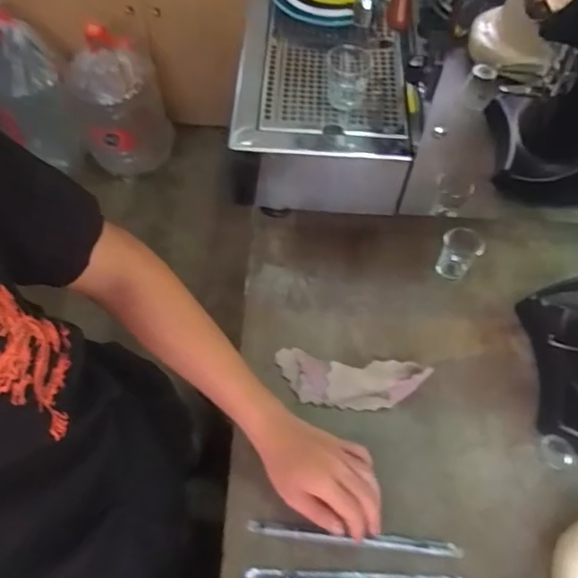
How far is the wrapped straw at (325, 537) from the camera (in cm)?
53.2
